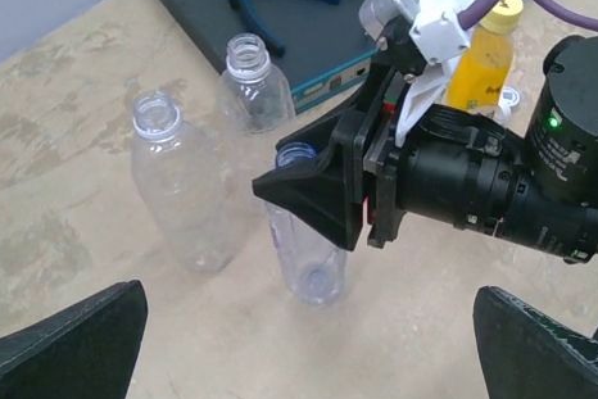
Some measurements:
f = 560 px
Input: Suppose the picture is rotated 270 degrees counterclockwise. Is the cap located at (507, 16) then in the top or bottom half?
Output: bottom
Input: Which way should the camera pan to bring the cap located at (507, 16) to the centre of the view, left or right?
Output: right
